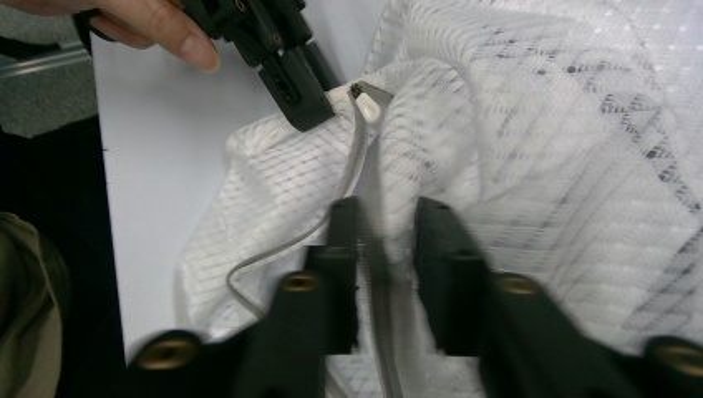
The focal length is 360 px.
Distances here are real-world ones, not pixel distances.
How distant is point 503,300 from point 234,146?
0.18 metres

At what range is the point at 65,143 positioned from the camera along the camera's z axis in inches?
14.15

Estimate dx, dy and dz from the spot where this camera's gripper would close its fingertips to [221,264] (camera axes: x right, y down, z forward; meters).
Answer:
(-0.079, 0.029, 0.082)

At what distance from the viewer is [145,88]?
0.854 feet

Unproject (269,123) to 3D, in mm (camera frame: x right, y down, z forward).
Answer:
(-47, -44, 209)

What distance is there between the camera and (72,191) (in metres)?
0.34

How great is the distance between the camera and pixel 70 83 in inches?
41.50

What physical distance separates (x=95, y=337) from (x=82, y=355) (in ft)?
0.05

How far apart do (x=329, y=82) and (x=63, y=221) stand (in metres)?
0.29

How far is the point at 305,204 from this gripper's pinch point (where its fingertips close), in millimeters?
86

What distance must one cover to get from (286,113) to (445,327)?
14.7 centimetres

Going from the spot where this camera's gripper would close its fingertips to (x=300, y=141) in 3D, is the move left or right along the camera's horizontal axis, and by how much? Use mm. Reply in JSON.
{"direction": "left", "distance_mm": 36}

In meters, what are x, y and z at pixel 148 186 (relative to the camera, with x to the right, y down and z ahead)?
(-0.129, -0.008, 0.229)

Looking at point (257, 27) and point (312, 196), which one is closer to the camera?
point (257, 27)

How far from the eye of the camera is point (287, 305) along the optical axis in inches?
2.56

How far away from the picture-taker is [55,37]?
1.12 m

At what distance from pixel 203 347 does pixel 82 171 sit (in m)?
0.38

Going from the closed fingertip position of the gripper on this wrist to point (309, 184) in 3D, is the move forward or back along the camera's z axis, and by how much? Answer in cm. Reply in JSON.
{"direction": "forward", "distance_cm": 7.8}

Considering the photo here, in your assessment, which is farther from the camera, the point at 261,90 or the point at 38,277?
the point at 38,277

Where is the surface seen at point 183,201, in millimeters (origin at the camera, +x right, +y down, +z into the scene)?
(-105, 2, 225)

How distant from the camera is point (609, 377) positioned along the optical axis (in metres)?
0.05

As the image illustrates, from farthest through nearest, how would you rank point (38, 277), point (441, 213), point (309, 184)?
point (38, 277) > point (309, 184) > point (441, 213)

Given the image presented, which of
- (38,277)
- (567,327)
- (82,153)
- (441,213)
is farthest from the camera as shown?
(82,153)

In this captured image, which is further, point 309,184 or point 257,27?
point 309,184

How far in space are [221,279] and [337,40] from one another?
0.19 m

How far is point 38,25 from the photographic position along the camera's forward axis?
114.5 centimetres

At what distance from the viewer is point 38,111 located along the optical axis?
101.9cm
